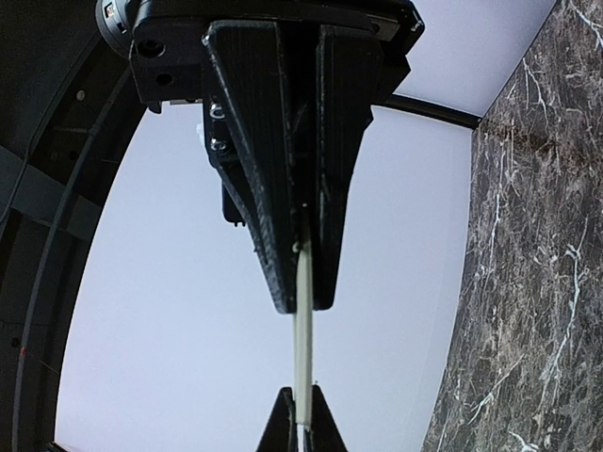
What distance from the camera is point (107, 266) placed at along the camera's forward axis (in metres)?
0.756

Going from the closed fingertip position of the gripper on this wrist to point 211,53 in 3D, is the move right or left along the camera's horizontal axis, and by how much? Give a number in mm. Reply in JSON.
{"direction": "left", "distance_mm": 22}

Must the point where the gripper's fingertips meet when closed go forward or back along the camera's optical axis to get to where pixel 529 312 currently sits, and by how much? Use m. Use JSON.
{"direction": "forward", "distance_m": 0.259}

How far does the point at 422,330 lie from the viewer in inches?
25.48

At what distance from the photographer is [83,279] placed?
0.753m

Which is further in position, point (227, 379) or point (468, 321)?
point (227, 379)

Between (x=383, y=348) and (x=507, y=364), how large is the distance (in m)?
0.311

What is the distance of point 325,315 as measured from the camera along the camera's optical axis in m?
0.684

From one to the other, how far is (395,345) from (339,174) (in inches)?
25.95

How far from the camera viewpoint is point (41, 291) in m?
2.280

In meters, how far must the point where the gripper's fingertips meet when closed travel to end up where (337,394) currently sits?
0.628

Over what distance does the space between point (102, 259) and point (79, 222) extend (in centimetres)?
213.9

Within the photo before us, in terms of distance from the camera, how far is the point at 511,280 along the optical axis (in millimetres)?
422

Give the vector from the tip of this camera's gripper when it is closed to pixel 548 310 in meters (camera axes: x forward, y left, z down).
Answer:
(0.213, -0.315, 0.049)

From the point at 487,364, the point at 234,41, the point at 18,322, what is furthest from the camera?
the point at 18,322

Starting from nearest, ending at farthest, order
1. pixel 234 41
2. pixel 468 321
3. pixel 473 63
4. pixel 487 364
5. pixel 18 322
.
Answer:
pixel 234 41
pixel 487 364
pixel 468 321
pixel 473 63
pixel 18 322

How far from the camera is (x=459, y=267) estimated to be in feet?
2.212

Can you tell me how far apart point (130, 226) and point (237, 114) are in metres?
0.824

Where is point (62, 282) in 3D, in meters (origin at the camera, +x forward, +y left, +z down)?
(2.441, 2.141, 0.508)

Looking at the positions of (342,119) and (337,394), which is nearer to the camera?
(342,119)

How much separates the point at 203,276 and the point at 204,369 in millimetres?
218

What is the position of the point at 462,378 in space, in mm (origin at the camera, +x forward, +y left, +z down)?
(493, -309, 277)

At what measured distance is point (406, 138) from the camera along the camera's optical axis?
787 mm

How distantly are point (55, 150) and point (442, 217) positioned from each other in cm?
299.8

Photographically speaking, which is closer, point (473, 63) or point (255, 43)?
point (255, 43)

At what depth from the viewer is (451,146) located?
76.7cm

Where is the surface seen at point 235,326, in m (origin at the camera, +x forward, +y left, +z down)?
(0.692, 0.131, 0.221)
